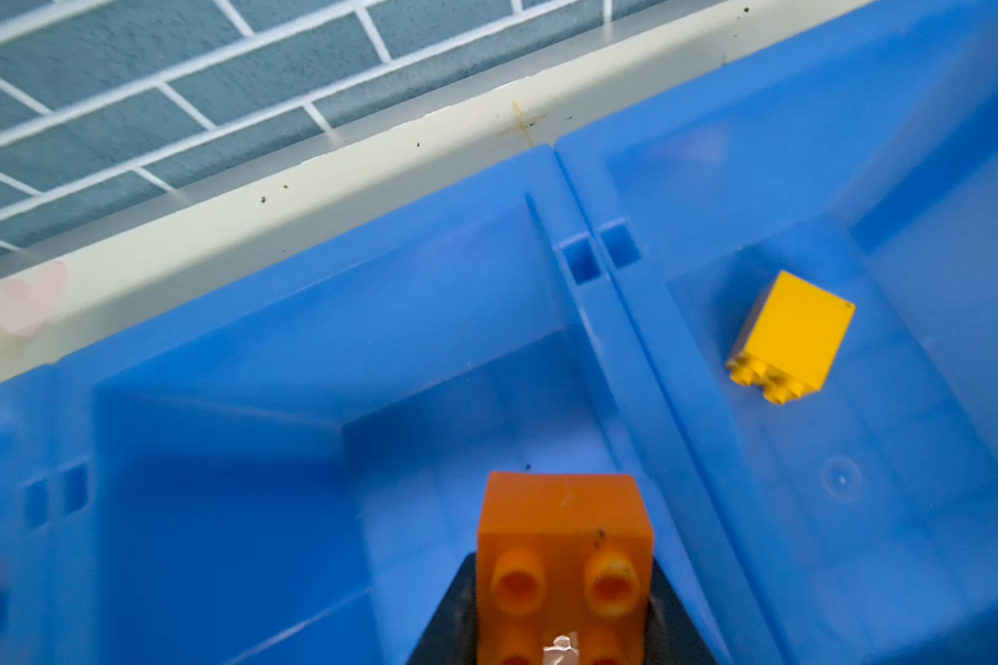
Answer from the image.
Operator: If the wrist camera were aimed at the orange brick near (565, 537), which way should it pan to aim at the yellow brick near (795, 329), right or left?
Robot: right
Operator: Would the orange brick near (565, 537) need a longer hook than the yellow brick near (795, 329) to pull it in to the camera?
Robot: no
Operator: Does moving the orange brick near (565, 537) rightward, as the camera sees it, eat into the gap between it and the yellow brick near (795, 329)?
Robot: yes
Operator: If a lamp at the camera lit two equally pale objects, which would get more light, the yellow brick near (795, 329) or the orange brick near (565, 537)?
Robot: the orange brick
